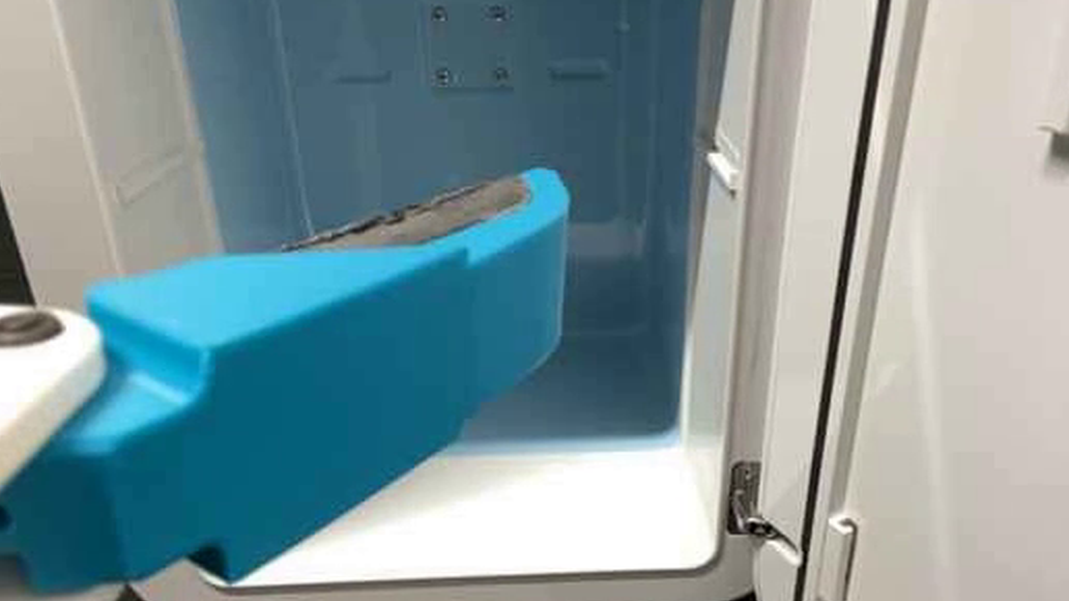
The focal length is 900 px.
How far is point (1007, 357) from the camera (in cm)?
22.2
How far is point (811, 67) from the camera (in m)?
0.259
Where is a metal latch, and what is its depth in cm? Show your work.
Location: (742, 481)
Opposite edges: (753, 463), (753, 535)
Span in pixels = 535 - 463 = 72 px
Physical span ≈ 2.8 cm
Distance from the camera = focal length * physical span / span in pixels = 900 * 2.8 / 72 = 35.0 cm
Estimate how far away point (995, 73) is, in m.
0.209
